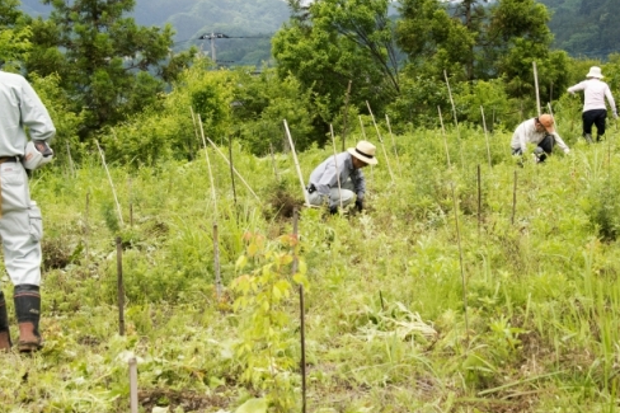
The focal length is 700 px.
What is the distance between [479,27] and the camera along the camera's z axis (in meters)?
25.0

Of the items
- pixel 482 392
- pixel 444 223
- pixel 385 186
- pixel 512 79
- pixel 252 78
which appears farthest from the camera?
pixel 252 78

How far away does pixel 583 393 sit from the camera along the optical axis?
3001 mm

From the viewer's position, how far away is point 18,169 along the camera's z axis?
411 cm

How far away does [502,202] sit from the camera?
5.84 meters

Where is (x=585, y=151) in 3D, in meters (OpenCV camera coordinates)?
(3.07, -0.61, 7.89)

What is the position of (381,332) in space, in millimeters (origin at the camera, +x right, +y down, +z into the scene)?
(391, 687, 3799)

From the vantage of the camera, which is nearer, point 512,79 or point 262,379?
point 262,379

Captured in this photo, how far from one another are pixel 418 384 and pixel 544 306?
81 cm

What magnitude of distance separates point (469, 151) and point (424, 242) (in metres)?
4.03

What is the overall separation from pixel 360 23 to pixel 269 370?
84.7 feet

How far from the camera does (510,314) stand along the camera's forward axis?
3657 mm

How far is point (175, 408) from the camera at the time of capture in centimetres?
316

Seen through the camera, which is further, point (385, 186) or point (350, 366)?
point (385, 186)

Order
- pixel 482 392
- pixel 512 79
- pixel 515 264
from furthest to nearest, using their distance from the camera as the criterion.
pixel 512 79
pixel 515 264
pixel 482 392

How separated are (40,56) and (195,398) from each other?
23.7 meters

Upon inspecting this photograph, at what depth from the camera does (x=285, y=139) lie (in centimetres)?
1634

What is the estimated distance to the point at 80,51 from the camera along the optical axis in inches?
1026

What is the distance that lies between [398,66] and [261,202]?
2359cm

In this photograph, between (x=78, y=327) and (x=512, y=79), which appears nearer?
(x=78, y=327)

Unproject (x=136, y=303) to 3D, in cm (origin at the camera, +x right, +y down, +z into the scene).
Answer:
(-119, 66, 475)

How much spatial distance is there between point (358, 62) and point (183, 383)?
25720 millimetres

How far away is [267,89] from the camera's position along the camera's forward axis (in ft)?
88.9
